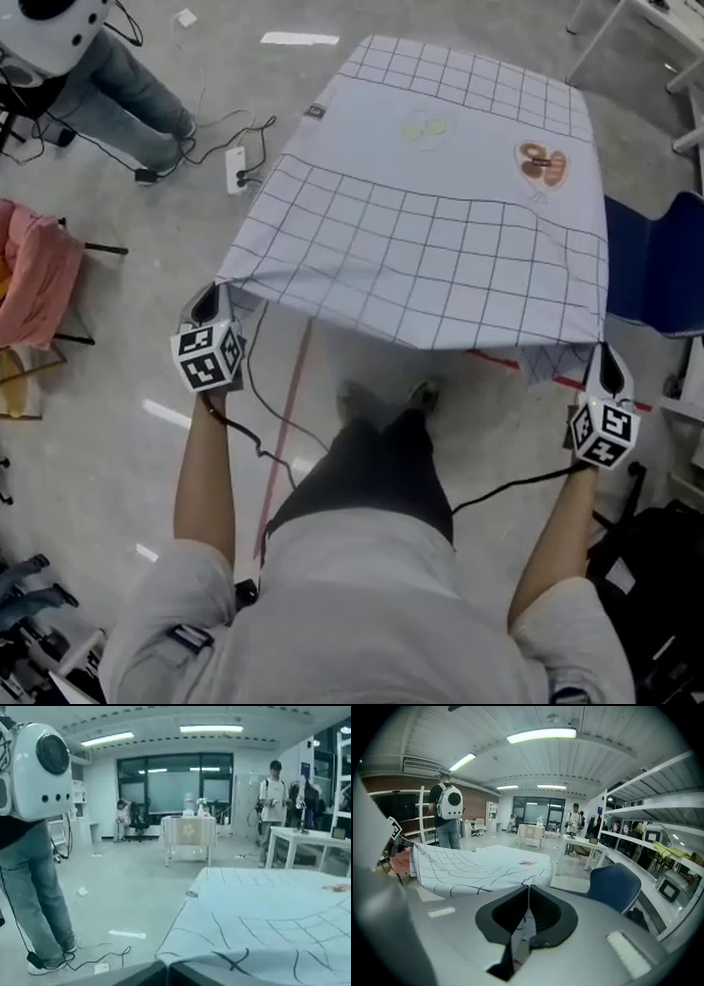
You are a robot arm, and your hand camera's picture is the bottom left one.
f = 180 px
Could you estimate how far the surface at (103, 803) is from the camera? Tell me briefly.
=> Roughly 5.12 m.
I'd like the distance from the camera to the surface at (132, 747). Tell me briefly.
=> Somewhere near 4.72 m.
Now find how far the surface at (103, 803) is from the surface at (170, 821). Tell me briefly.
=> My estimate is 3.43 m.
